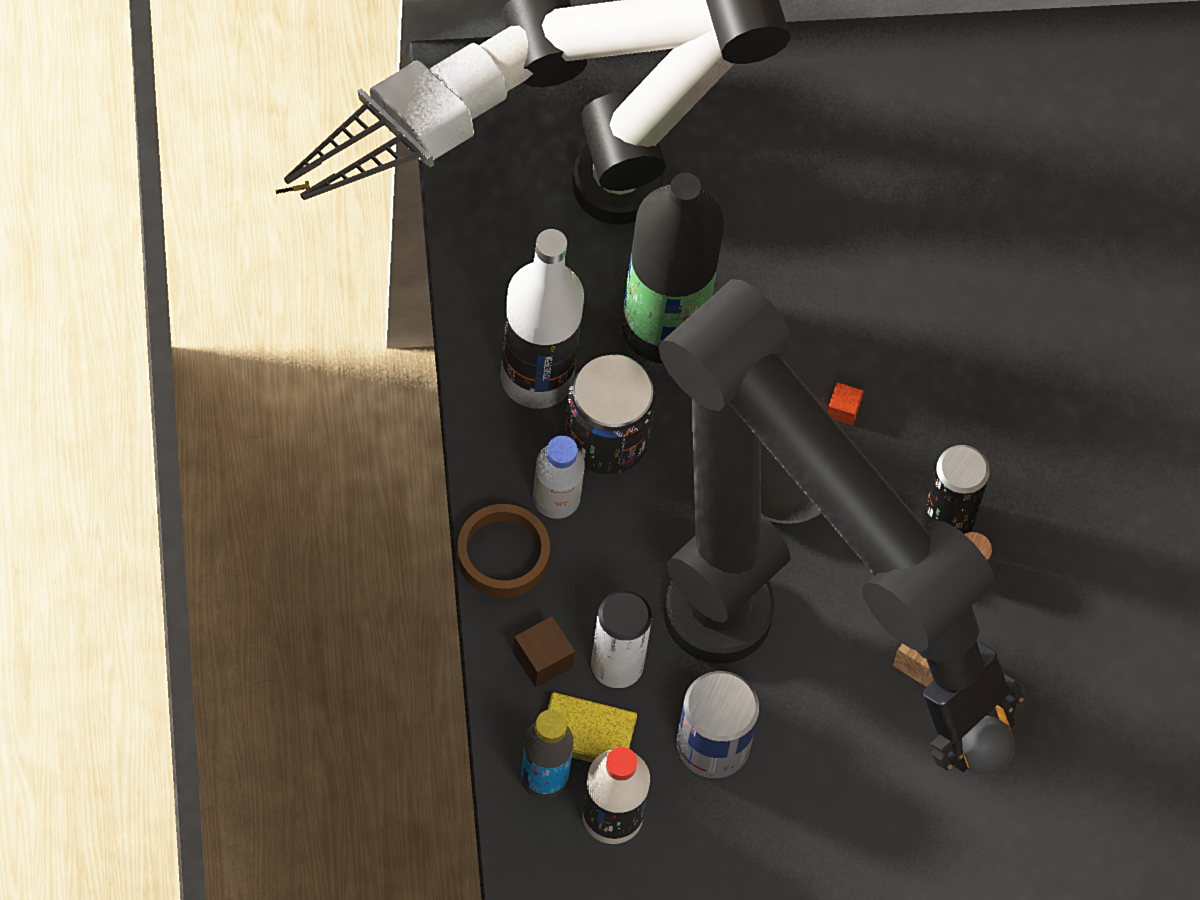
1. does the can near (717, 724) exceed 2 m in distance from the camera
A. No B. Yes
B. Yes
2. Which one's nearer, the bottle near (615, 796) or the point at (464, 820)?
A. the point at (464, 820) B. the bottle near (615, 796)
B. the bottle near (615, 796)
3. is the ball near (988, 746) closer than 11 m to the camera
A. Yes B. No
A. Yes
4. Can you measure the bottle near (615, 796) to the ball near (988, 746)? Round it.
0.4 m.
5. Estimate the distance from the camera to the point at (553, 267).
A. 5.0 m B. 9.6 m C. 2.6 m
A. 5.0 m
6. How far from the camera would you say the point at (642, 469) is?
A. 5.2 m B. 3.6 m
A. 5.2 m
